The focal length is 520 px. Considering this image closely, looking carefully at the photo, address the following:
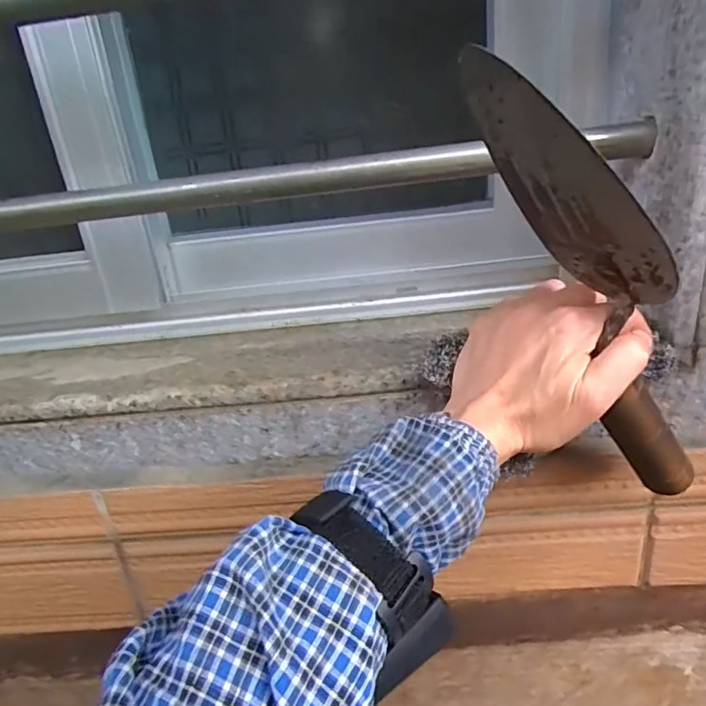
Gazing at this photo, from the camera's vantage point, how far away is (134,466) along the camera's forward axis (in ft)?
1.235

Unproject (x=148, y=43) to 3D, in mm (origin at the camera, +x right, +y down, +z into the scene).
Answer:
(-171, -259, 435)

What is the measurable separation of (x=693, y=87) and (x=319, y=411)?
287 millimetres

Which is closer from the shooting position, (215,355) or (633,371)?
(633,371)

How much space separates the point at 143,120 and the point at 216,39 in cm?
9.4

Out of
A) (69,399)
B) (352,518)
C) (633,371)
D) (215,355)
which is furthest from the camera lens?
(215,355)

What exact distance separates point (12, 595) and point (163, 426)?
0.216 m

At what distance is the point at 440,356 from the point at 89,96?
328 millimetres

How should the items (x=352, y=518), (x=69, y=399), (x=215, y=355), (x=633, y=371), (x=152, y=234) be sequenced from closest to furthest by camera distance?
(x=352, y=518), (x=633, y=371), (x=69, y=399), (x=215, y=355), (x=152, y=234)

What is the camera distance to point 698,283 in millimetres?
321

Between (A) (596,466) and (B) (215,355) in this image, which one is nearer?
(A) (596,466)

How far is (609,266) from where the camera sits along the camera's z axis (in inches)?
10.87

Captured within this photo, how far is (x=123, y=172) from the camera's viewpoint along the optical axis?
433 mm

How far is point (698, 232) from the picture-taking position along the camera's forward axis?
12.23 inches

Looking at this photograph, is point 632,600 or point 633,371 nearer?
point 633,371

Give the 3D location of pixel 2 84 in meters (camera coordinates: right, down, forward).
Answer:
(-0.356, -0.272, 0.523)

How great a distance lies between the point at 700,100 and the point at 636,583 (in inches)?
13.07

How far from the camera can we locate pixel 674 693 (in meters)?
0.375

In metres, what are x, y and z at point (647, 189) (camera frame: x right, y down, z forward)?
(0.190, -0.105, 0.345)

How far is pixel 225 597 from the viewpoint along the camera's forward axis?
204 mm

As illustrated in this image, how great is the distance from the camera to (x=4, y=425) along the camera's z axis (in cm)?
36.4

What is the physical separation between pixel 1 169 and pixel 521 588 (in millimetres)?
622

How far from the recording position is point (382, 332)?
414 mm
